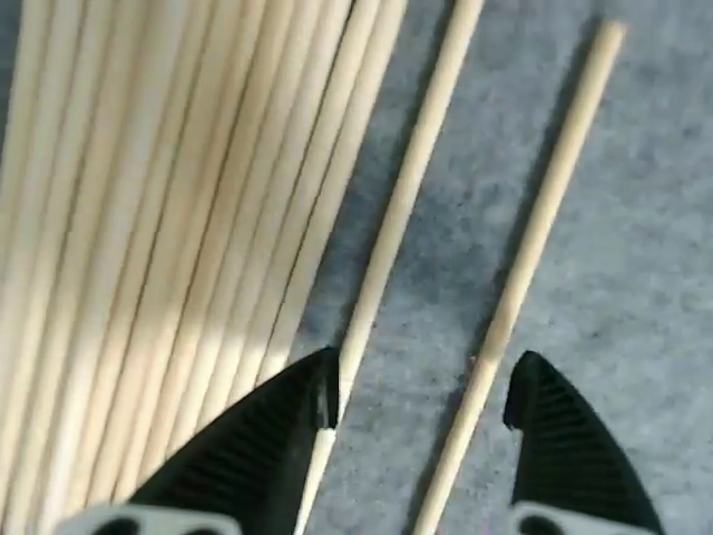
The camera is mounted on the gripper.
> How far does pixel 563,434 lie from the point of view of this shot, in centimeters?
9.3
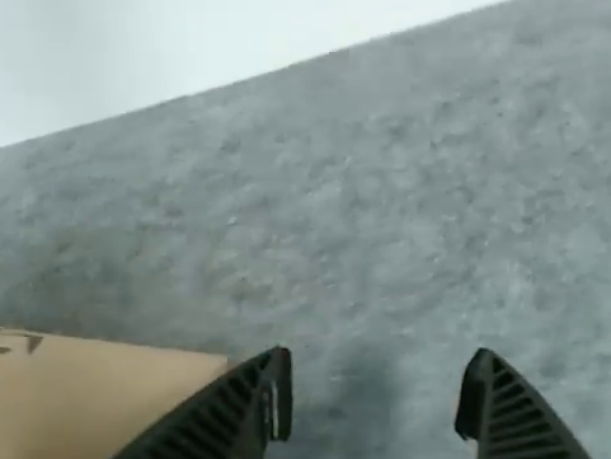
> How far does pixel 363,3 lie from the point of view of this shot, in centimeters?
21.4
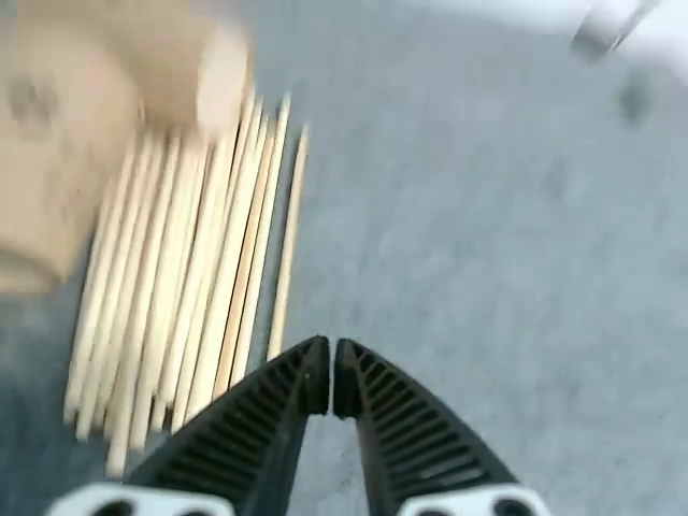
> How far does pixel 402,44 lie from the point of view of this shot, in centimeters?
40.2
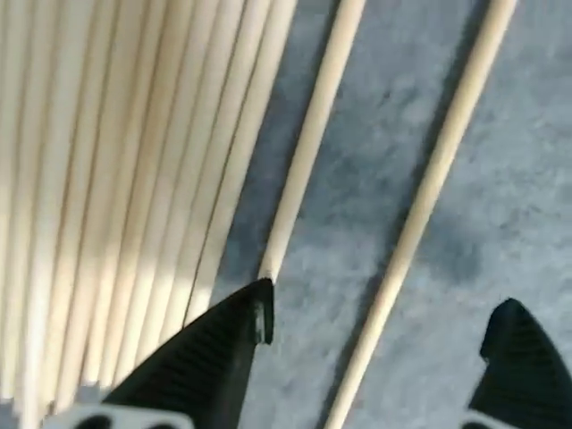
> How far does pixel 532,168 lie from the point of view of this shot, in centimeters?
11.4
